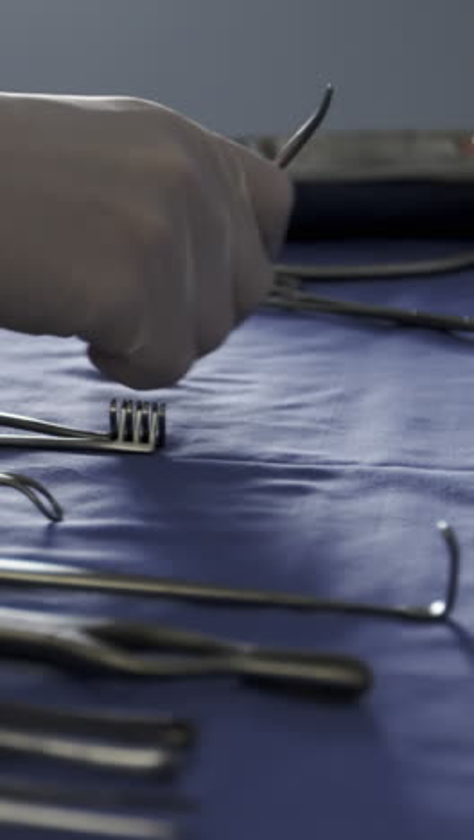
> How do the curved hook retractor seen at [451, 577] and the metal surgical instrument seen at [304, 131] compare, which is closer to the camera?
The curved hook retractor is in front.
> Measure how far the metal surgical instrument seen at [304, 131] and the curved hook retractor seen at [451, 577] are from each other.
Approximately 0.21 m.
